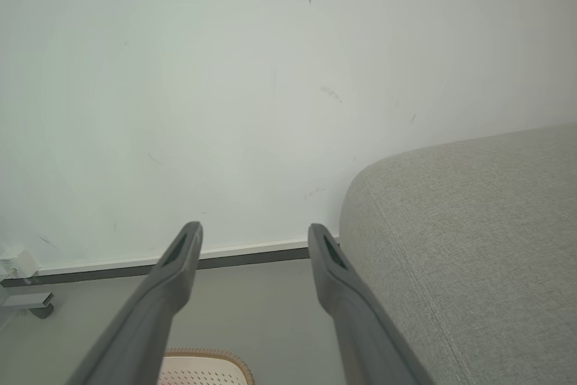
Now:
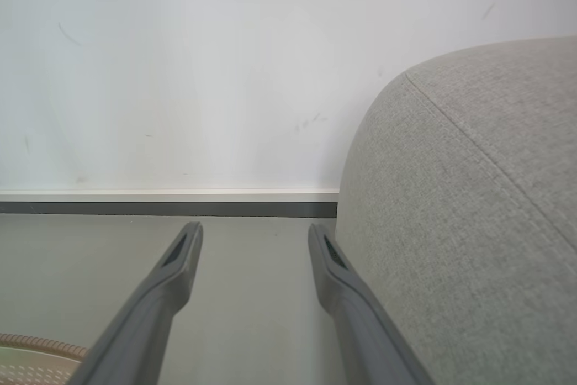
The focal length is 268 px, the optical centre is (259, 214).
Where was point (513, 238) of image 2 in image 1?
[390, 258]
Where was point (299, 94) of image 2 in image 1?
[303, 178]
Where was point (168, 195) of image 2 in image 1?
[216, 253]
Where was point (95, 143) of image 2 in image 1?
[165, 222]
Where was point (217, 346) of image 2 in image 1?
[271, 355]
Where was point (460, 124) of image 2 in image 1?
[378, 210]
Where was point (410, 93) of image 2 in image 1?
[361, 190]
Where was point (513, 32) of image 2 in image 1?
[430, 127]
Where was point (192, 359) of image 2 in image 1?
[255, 366]
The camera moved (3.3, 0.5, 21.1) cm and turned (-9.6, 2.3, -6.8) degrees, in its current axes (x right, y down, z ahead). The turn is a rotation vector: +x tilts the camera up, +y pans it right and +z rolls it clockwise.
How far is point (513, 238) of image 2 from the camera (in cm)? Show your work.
Same point in image 1: (390, 258)
Lens distortion: too large to triangulate
Estimated depth: about 9.9 cm
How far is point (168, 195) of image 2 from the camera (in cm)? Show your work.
Same point in image 1: (216, 253)
Lens distortion: small
Without the rotation = (216, 253) rotated by (9.6, -2.3, 6.8) degrees = (204, 202)
Shift in x = 204 - 168 = 36 px
Pixels from centre = 204 - 259 = -55 px
Depth = (focal length * move right - pixels from centre * move ahead) / shift = (268 * 3.3 - (-55) * 21.1) / 36 = (884.4 - (-1160.5)) / 36 = 2044.9 / 36 = 56.8 cm
